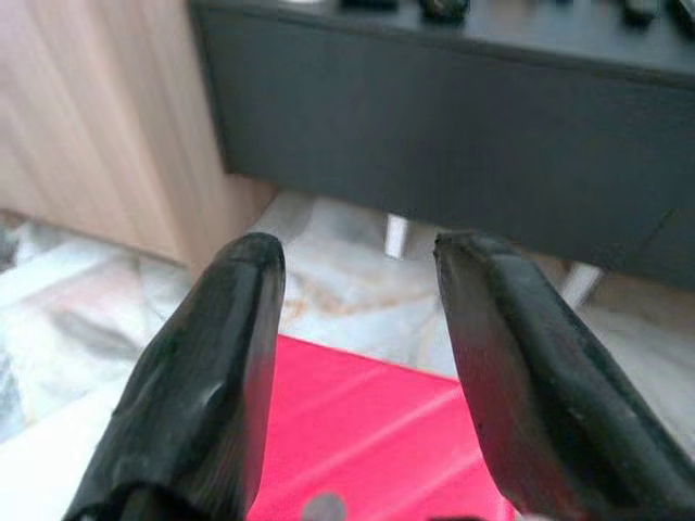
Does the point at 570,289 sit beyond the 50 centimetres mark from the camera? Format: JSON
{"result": true}

